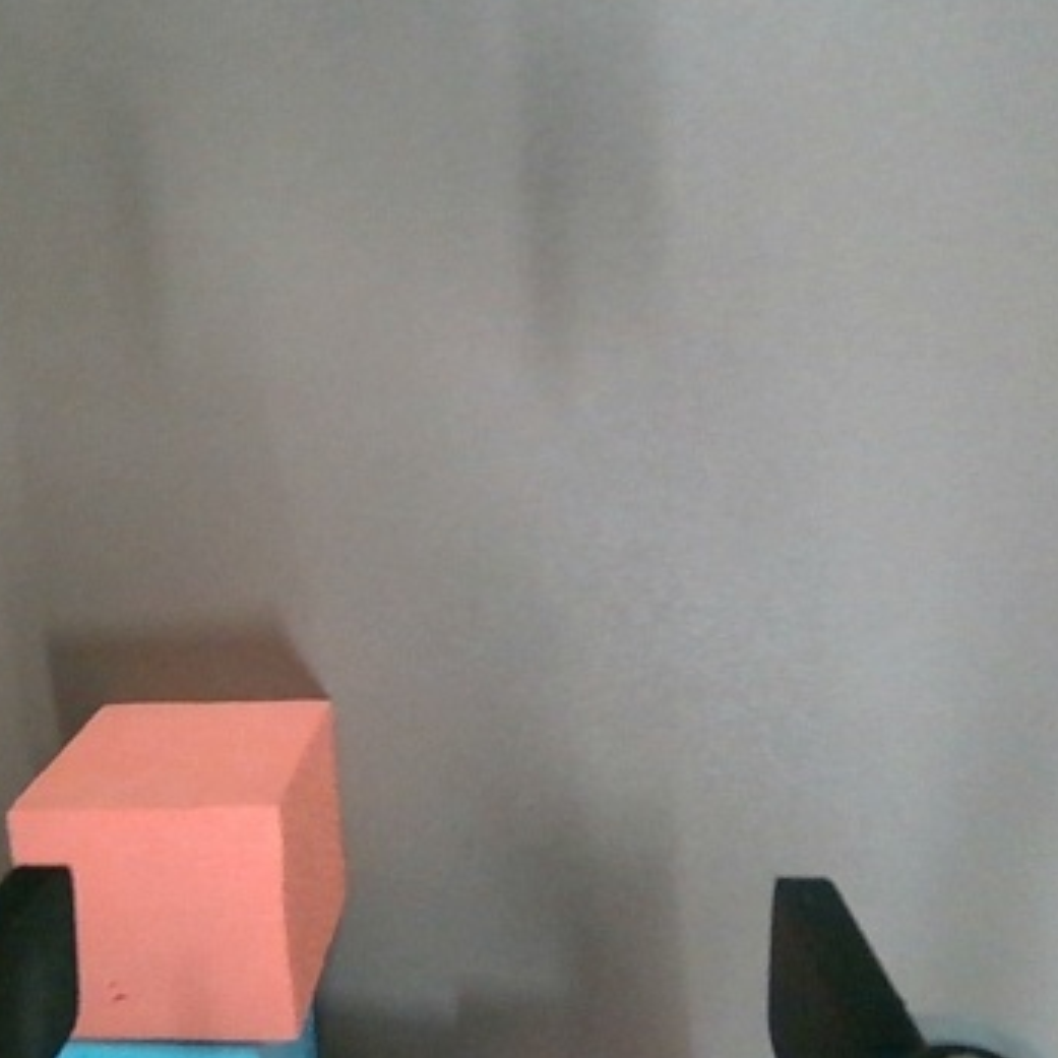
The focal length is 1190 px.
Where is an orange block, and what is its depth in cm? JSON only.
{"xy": [190, 815], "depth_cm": 25.5}
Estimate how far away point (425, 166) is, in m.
0.282
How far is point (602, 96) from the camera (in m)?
0.277
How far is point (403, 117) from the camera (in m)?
0.279
